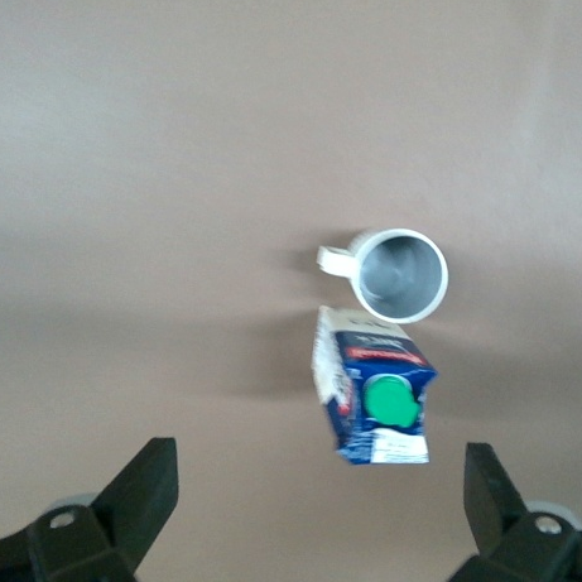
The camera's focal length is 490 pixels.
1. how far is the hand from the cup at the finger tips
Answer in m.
0.368 m
